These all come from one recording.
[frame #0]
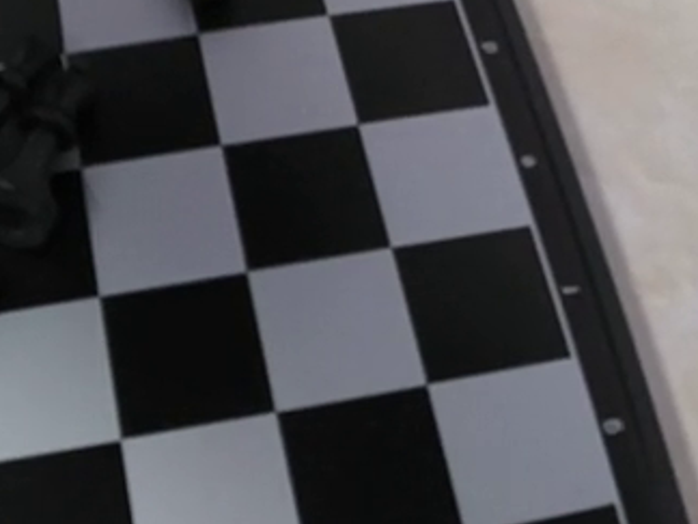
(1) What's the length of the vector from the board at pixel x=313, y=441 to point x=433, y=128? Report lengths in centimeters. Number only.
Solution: 8
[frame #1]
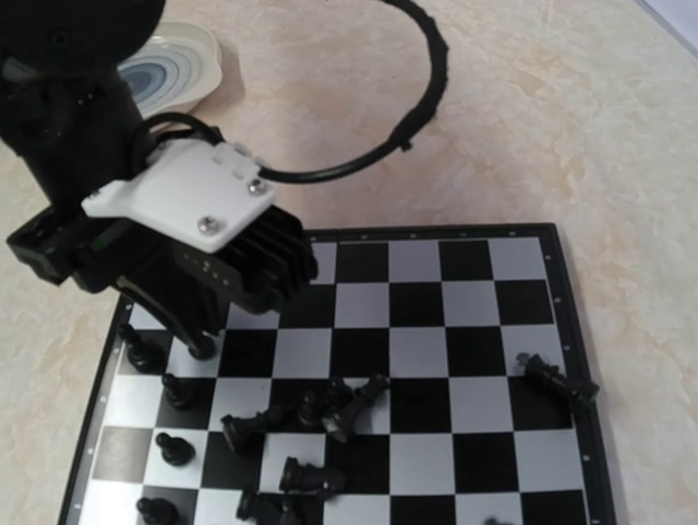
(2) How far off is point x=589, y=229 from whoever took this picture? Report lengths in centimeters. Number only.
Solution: 36
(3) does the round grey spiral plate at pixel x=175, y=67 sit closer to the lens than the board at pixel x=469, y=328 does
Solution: No.
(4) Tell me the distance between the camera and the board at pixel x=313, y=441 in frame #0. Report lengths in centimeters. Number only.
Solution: 22
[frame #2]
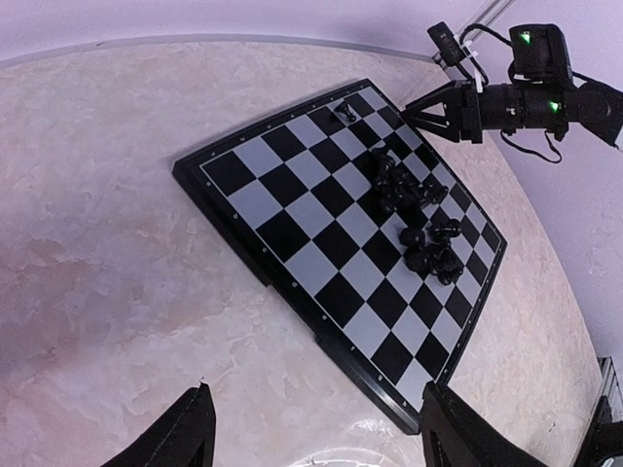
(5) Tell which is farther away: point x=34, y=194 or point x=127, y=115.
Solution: point x=127, y=115
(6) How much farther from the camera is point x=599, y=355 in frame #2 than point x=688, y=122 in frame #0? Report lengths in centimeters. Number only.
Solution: 24
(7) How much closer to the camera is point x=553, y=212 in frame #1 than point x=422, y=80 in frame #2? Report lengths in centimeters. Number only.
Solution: 14
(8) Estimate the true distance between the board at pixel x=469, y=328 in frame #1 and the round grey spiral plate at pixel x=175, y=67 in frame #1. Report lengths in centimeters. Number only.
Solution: 40
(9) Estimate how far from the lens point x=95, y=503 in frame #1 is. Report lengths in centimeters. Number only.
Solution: 27
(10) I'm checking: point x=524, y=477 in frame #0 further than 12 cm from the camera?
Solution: Yes.
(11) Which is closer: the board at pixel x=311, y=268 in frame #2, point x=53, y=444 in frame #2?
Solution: point x=53, y=444 in frame #2
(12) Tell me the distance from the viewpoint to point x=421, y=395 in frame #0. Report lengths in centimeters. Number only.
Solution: 22
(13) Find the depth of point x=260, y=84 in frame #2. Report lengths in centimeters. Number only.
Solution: 33
